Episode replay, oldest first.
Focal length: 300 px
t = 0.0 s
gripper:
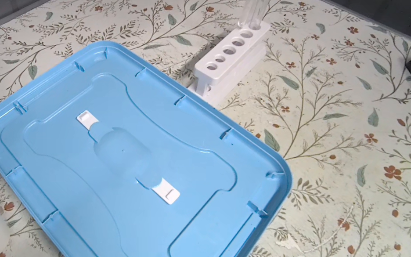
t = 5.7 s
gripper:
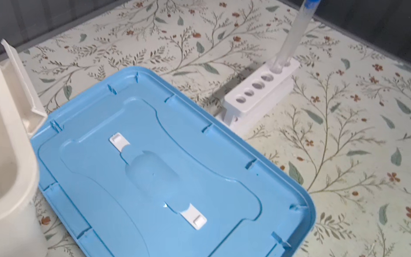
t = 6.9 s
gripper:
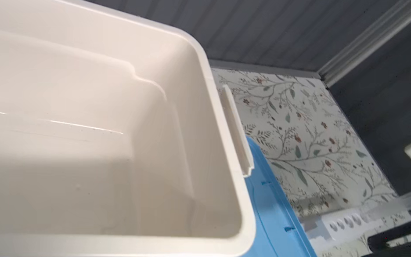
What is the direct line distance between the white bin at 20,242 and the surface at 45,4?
21.9cm.
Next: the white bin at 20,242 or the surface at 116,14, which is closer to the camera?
The white bin at 20,242.
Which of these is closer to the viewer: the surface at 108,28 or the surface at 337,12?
The surface at 108,28.
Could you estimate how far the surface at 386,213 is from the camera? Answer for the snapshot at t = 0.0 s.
38.6cm.
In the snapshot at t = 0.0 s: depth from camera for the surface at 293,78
48.8cm.
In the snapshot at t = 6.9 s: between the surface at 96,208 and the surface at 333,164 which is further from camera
The surface at 333,164.
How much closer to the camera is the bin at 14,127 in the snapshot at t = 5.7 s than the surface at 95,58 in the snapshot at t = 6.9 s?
13.7cm.
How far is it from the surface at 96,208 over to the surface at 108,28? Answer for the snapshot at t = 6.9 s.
20.3cm.
